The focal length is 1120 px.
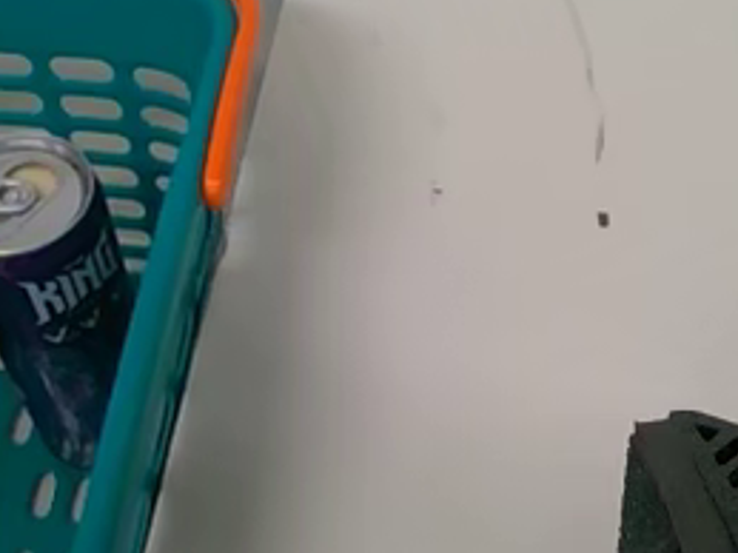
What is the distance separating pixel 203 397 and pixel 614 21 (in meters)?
0.224

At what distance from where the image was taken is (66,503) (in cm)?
47.8

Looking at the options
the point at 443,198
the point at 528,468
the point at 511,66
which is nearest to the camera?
the point at 528,468

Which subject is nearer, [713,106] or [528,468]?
[528,468]

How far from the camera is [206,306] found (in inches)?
14.42

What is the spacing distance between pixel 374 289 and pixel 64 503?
0.646 ft

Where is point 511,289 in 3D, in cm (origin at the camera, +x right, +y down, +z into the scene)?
(4.7, 0.5, 36.8)

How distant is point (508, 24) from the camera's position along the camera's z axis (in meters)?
0.443

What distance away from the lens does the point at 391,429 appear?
0.338 m

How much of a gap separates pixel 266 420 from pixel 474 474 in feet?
0.216

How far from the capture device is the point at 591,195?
1.286 ft

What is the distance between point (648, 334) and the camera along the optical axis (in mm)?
358

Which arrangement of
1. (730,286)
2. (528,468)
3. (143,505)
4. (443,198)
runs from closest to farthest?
1. (143,505)
2. (528,468)
3. (730,286)
4. (443,198)

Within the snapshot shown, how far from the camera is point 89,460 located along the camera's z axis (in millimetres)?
477

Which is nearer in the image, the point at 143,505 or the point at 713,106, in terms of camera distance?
the point at 143,505

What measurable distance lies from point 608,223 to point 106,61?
20.0 cm

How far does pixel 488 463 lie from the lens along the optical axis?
331mm

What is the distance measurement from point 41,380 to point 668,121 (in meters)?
0.254

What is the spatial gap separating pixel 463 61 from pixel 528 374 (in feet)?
0.462

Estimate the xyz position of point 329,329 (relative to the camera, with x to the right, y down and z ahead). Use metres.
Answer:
(-0.013, 0.017, 0.360)

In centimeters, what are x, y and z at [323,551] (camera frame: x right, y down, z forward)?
(-1.3, 7.9, 31.5)

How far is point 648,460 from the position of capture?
0.109 meters

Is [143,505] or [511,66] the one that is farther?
[511,66]
